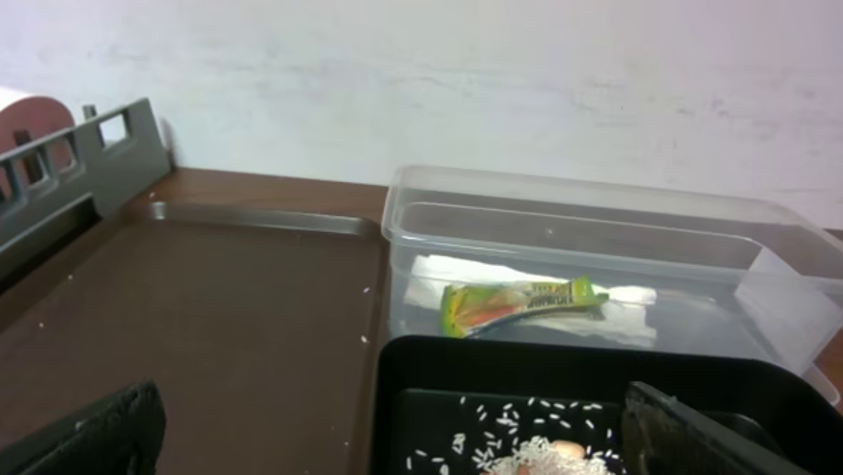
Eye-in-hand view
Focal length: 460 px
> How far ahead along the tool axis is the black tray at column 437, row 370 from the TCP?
7 inches
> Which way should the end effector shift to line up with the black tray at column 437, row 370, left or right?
right
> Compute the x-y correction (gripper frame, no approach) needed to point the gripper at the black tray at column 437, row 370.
1 inch right, 5 inches down
